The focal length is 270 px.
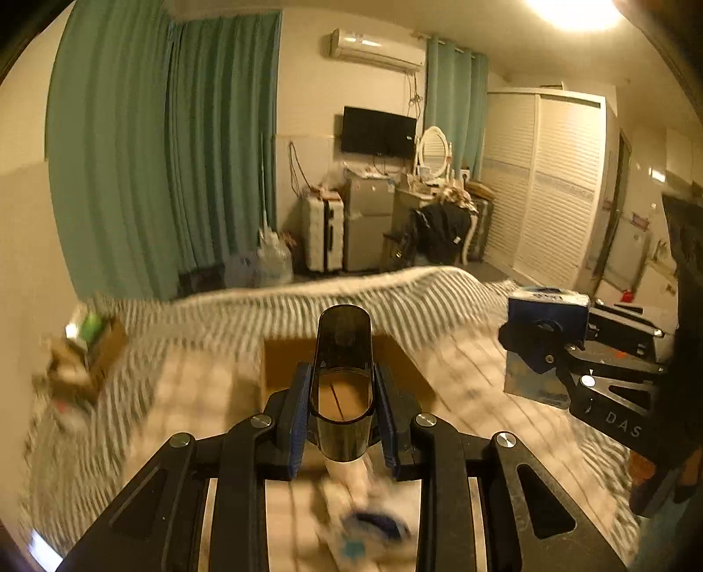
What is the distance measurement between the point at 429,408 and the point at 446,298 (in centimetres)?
33.6

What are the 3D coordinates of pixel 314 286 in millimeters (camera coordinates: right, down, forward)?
(-85, -45, 863)

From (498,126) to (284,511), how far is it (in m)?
3.336

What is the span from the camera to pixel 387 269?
1.856 metres

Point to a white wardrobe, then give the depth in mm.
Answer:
(554,189), 1734 mm

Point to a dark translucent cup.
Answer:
(343, 352)

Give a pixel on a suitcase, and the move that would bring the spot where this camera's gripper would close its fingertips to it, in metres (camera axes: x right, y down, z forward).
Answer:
(323, 238), offset (-0.138, -0.518, 1.926)

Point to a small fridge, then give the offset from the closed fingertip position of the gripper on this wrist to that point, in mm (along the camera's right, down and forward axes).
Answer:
(367, 225), offset (212, -650, 2005)

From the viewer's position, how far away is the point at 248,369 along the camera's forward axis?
1.470ft

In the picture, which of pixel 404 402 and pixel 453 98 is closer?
pixel 404 402

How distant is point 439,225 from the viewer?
148.4 cm

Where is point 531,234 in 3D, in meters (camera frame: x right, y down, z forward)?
(1.860, -0.649, 2.106)

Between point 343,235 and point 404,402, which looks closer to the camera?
point 404,402

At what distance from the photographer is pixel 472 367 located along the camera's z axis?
17.12 inches

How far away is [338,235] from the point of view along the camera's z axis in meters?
2.078

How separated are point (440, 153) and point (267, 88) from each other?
5.777ft

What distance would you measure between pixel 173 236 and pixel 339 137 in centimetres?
165.3

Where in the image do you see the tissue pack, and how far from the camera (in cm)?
[545,308], 11.6 cm

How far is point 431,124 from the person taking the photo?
2149mm

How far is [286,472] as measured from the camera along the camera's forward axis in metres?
0.062

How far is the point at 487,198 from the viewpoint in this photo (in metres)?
2.370

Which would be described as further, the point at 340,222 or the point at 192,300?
the point at 340,222

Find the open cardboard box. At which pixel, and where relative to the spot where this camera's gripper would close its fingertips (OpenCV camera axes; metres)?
[281, 365], offset (-0.099, 0.073, 0.303)
